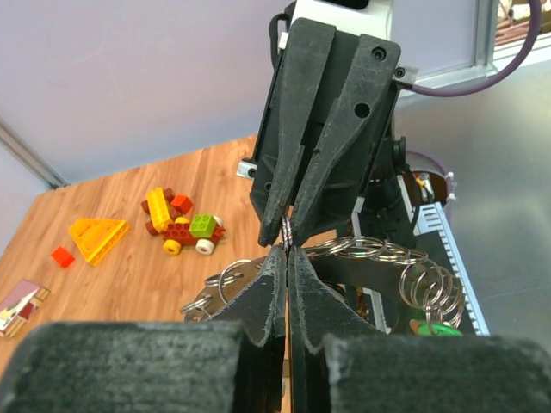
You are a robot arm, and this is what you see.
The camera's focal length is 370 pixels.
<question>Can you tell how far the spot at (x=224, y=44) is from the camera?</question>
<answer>Somewhere near 70.9 cm.</answer>
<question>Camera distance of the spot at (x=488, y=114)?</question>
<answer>Roughly 61.0 cm.</answer>
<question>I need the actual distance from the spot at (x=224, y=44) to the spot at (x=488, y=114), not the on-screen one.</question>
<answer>Approximately 49.0 cm.</answer>
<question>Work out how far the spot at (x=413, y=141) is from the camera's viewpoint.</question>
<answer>Looks like 62.5 cm.</answer>
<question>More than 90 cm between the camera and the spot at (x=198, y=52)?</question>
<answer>no</answer>
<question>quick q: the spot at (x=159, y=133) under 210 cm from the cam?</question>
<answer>yes</answer>
